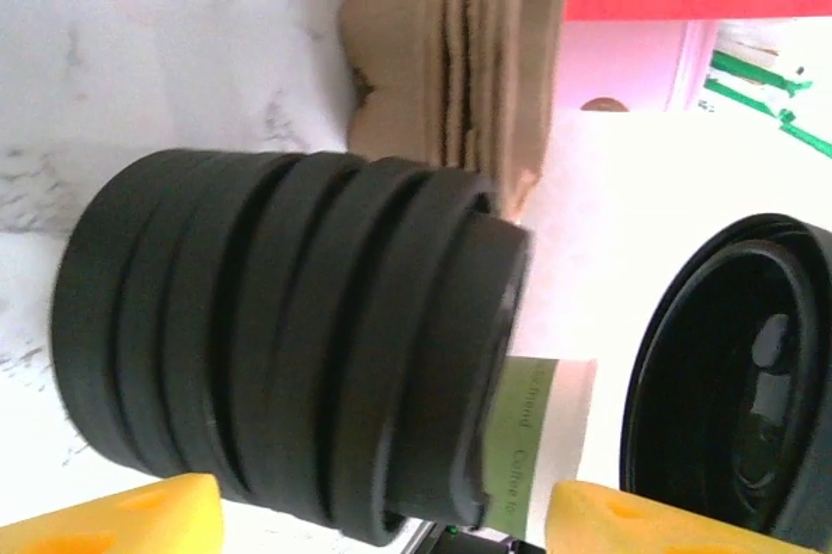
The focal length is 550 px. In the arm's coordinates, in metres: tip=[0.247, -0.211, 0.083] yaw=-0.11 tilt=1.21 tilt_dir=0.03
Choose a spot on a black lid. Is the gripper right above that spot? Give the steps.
Black lid: at (727, 417)
Going straight down, the gripper lands at: (306, 484)
Gap right in the image ≈ 0.073 m
Gap up in the image ≈ -0.009 m (measured in the arm's xy plane; from this camera angle, the point appears above the landing spot)
Image right, in the arm's axes = (cos(yaw), sin(yaw)) = (cos(-0.11), sin(-0.11)) = (0.994, -0.110)
Image up, in the arm's axes = (-sin(yaw), cos(yaw)) = (0.110, 0.994)
Move = gap right * image right + gap up * image up = 0.073 * (0.994, -0.110) + (-0.009) * (0.110, 0.994) = (0.072, -0.017) m
Goal = tip + move = (0.247, -0.211) + (0.072, -0.017) = (0.319, -0.228) m
Length of the move = sqrt(0.072^2 + (-0.017)^2) = 0.074 m
Lined up (within 0.02 m)? 0.074 >= 0.02, so no
